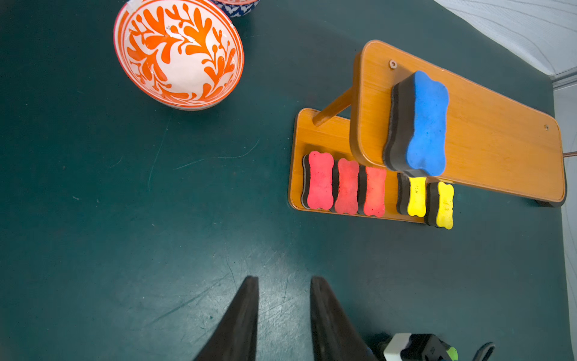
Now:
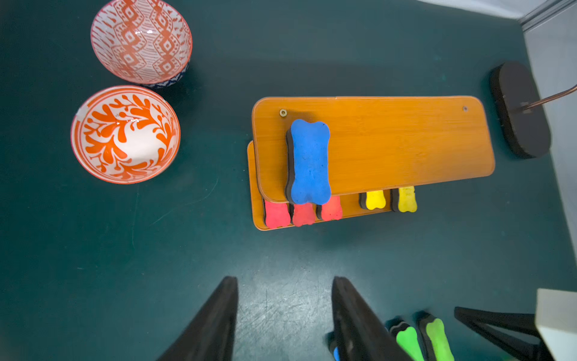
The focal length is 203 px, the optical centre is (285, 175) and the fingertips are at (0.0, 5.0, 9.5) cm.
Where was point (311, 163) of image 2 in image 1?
[429, 125]
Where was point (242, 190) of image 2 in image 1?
[283, 160]
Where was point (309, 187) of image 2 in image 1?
[425, 151]
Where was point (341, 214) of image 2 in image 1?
[382, 212]
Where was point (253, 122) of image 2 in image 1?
[362, 63]
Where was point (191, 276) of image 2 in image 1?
[208, 241]
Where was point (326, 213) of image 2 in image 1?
[368, 207]
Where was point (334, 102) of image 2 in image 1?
[440, 73]
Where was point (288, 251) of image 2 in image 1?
[317, 240]
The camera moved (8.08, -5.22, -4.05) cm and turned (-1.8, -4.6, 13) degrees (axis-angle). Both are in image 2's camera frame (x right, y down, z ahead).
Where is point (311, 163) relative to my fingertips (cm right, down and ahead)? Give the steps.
Match in image 1: (429, 125)
Lens distortion: small
With the camera's turn undone = (429, 125) rotated by (1.8, 4.6, -13) degrees = (439, 79)
Shift in x = 439 - 311 = 128 px
Pixels from centre = 439 - 285 = 154 px
Depth = (focal length * move right - pixels from centre * move ahead) / shift = (203 * 8.08 - 154 * (-4.05)) / 128 = (1640.24 - (-623.7)) / 128 = 2263.94 / 128 = 17.7 cm
Right of the camera = (x - centre x) * depth / focal length = (311 - 285) * 17.7 / 203 = 2.3 cm
Down from the camera = (y - centre y) * depth / focal length = (163 - 175) * 17.7 / 203 = -1.0 cm
From the fingertips = (right, down, depth) - fingertips = (2.3, -1.0, 17.7) - (0.0, 5.0, 9.5) = (2.3, -6.0, 8.2) cm
If I closed now, would that point be between the fingertips? no
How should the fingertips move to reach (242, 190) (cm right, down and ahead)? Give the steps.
Match in image 1: (283, 160)
Lens distortion: small
With the camera's turn undone = (283, 160) rotated by (1.8, 4.6, -13) degrees = (295, 153)
Shift in x = 295 - 242 = 53 px
Pixels from centre = 295 - 285 = 10 px
Depth = (focal length * move right - pixels from centre * move ahead) / shift = (203 * 8.08 - 10 * (-4.05)) / 53 = (1640.24 - (-40.5)) / 53 = 1680.74 / 53 = 31.7 cm
Right of the camera = (x - centre x) * depth / focal length = (242 - 285) * 31.7 / 203 = -6.7 cm
Down from the camera = (y - centre y) * depth / focal length = (190 - 175) * 31.7 / 203 = 2.3 cm
From the fingertips = (right, down, depth) - fingertips = (-6.7, 2.3, 31.7) - (0.0, 5.0, 9.5) = (-6.7, -2.7, 22.2) cm
If I closed now, would that point be between the fingertips? no
